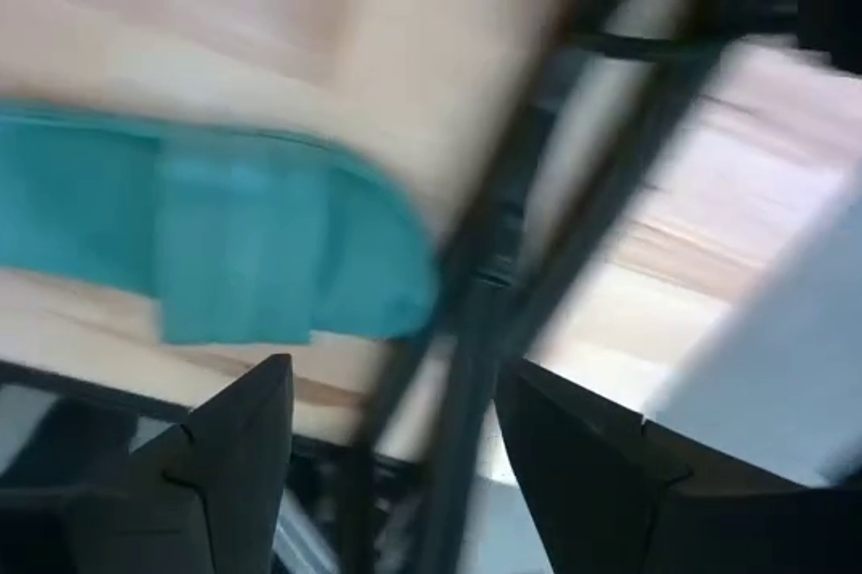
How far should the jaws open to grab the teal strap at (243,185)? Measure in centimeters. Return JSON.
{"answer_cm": 7.3}
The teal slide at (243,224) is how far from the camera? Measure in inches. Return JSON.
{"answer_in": 8.8}
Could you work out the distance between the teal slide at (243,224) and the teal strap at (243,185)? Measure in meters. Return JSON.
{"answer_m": 0.016}
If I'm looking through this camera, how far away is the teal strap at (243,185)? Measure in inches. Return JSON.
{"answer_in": 8.7}
